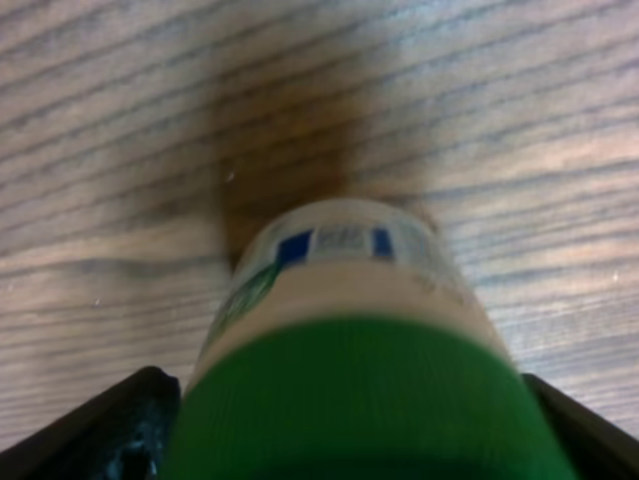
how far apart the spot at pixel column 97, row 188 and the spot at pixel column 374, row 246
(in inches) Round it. Looks like 3 inches.
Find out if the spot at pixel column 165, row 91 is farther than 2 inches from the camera yes
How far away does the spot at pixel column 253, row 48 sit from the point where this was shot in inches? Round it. It's roughly 4 inches from the lens.
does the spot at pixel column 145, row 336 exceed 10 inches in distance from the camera no
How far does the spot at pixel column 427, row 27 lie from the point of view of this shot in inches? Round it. Looks like 4 inches.
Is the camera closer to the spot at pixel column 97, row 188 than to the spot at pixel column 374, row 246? no
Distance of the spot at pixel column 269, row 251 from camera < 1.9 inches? no
